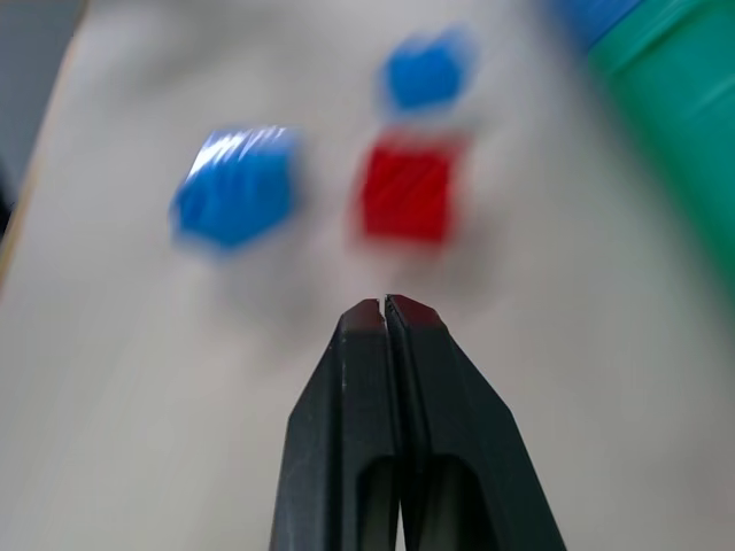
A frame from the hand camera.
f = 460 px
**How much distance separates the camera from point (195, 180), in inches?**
5.9 inches from the camera.

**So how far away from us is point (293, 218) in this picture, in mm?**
Close to 166 millimeters.

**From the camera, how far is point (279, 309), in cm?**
15.0 centimeters, roughly.

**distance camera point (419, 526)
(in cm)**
Depth: 6.2 centimeters.

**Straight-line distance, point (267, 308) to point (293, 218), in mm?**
About 36 millimeters.

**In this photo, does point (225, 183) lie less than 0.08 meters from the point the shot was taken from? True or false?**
false

